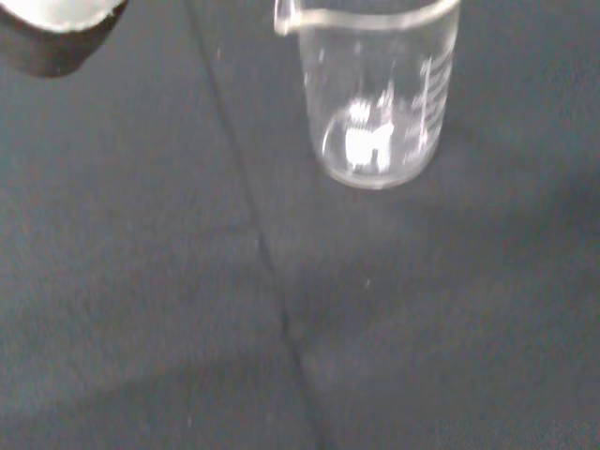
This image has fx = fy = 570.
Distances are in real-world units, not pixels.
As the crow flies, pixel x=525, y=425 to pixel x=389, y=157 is 4.9 in.
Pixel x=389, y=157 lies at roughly 10.3 in from the camera.
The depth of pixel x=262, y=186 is 11.3 in.
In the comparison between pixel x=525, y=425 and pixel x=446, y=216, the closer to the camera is pixel x=525, y=425.
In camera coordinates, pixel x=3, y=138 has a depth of 12.5 in.
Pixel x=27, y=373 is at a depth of 9.5 in.
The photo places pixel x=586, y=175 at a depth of 10.8 in.
